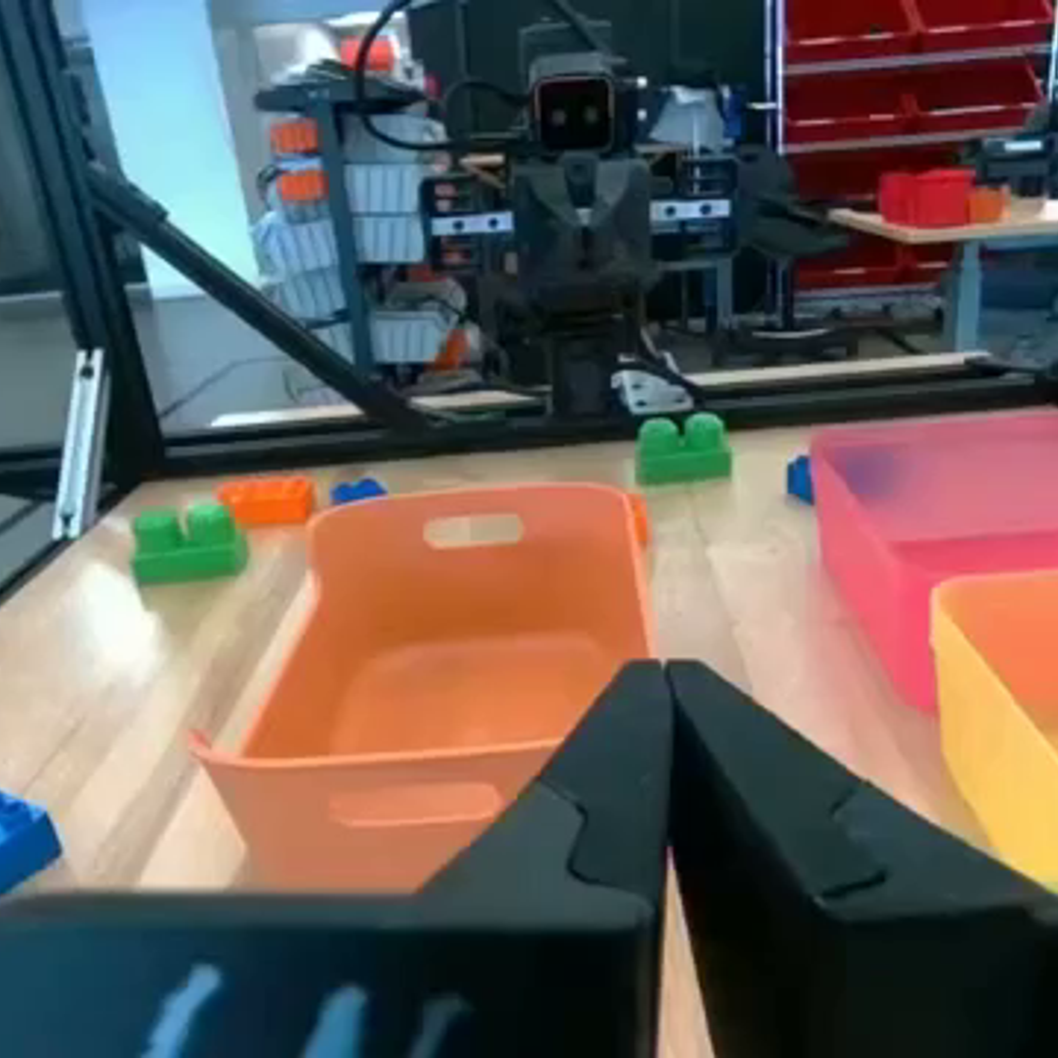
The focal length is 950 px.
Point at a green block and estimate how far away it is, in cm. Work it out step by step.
Position in the image: (183, 553)
Edges: (137, 548), (242, 537)
Span in the image = √((242 - 137)² + (548 - 537)²) = 106 px
True span ≈ 6.1 cm
Depth = focal length · true span / span in the image = 950 · 6.1 / 106 = 54.7 cm
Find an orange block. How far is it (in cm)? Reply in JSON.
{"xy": [265, 501], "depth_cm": 64.0}
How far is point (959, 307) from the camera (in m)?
2.610
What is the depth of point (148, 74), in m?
3.868
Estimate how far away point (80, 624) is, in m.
0.525
